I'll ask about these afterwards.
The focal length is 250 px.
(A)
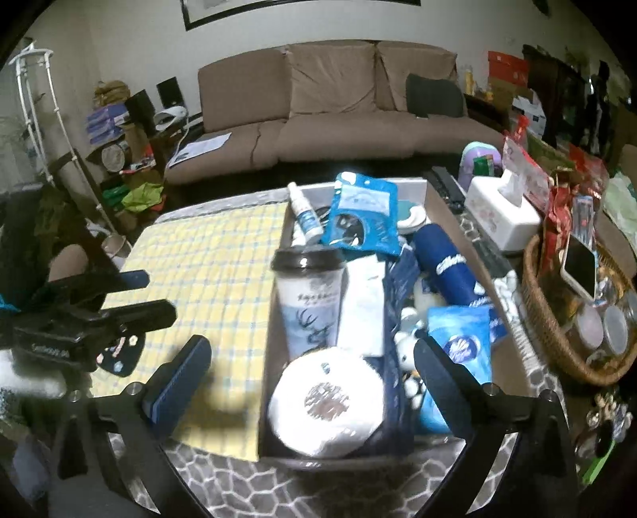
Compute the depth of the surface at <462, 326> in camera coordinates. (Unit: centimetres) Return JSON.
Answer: {"value_cm": 19.5}
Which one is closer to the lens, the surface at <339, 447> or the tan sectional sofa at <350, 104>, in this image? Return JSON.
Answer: {"value": "surface at <339, 447>"}
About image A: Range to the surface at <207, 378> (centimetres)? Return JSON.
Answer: {"value_cm": 30.2}
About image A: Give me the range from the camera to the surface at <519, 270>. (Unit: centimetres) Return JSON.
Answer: {"value_cm": 35.0}
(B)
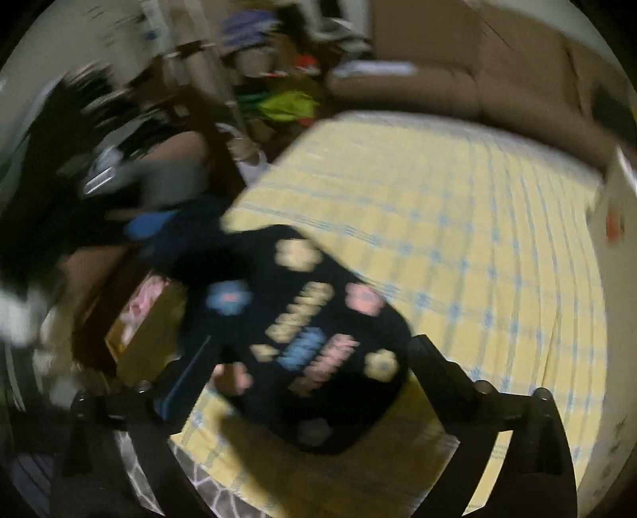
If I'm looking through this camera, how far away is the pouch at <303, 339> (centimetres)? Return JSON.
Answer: {"value_cm": 13.4}
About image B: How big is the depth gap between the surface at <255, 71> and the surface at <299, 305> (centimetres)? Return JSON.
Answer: {"value_cm": 102.6}
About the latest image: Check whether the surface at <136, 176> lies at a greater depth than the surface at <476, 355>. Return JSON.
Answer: {"value": false}
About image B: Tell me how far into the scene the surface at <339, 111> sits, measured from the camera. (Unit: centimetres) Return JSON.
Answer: {"value_cm": 90.4}
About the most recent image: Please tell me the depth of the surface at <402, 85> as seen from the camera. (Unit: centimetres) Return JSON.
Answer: {"value_cm": 66.8}
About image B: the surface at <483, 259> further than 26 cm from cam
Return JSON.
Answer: {"value": false}
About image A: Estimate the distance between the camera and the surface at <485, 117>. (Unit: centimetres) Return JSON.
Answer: {"value_cm": 100.7}
